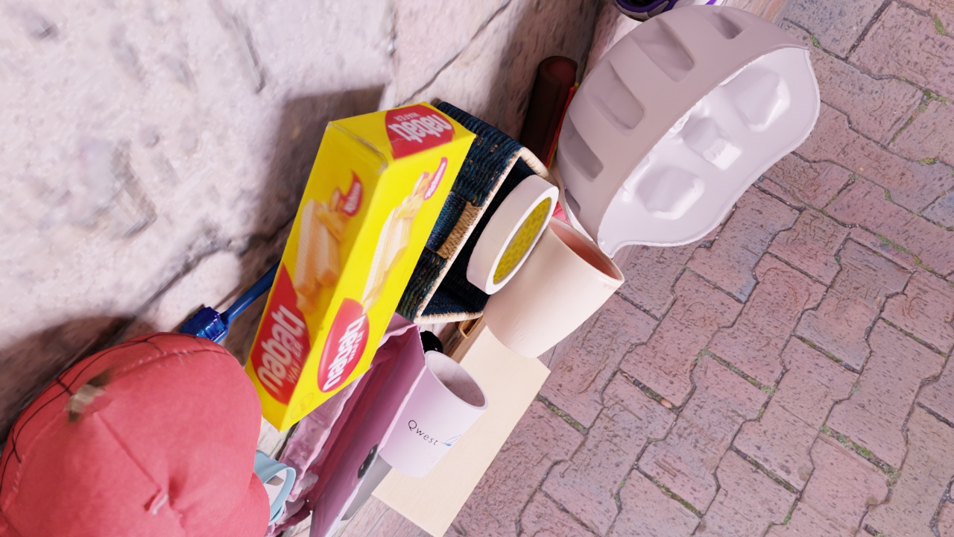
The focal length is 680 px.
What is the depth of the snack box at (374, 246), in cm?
40.8
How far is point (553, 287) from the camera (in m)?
0.557
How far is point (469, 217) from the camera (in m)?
0.513
